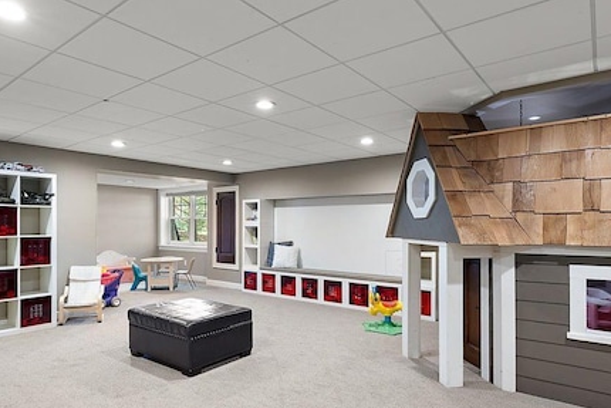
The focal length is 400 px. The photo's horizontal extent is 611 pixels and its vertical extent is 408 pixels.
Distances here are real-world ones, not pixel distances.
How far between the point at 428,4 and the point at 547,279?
243 cm

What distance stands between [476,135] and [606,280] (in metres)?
1.55

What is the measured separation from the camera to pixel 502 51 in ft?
9.27

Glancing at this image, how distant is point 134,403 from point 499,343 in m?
3.11

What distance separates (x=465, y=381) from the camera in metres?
3.65

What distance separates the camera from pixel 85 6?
6.99ft

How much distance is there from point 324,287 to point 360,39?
5.13 meters

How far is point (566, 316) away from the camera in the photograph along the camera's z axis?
10.8 ft

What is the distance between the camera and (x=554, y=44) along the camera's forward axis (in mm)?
2724

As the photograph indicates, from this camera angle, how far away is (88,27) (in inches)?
92.8

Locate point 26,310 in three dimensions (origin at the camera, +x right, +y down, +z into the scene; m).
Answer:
(-3.78, 1.45, 5.13)

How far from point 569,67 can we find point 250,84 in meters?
2.34

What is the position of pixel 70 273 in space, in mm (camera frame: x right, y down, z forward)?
(-3533, 1053, 5763)

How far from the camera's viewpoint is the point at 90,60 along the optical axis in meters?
2.80

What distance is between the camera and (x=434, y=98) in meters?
3.76

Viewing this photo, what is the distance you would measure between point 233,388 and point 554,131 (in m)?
3.36

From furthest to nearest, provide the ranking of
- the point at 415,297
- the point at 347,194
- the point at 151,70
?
the point at 347,194, the point at 415,297, the point at 151,70

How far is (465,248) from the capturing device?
11.8 feet

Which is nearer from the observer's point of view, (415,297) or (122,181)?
(415,297)

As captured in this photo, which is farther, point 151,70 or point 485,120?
point 485,120

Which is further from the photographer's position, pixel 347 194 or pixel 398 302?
pixel 347 194

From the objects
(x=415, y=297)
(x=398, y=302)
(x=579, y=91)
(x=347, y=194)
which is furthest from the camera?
(x=347, y=194)

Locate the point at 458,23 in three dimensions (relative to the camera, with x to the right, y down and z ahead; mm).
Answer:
(856, -1012, 2425)
